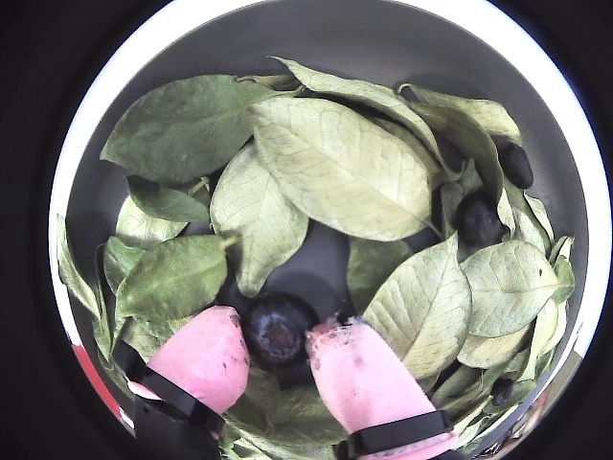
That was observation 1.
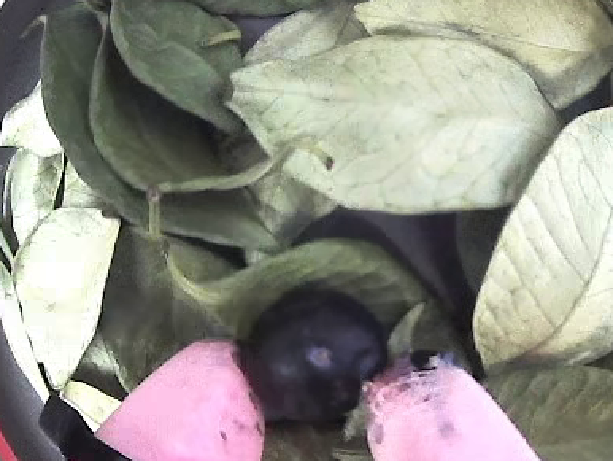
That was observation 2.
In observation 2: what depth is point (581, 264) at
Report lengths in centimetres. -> 8.8cm
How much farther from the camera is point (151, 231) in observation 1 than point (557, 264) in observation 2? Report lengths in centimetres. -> 2.1cm
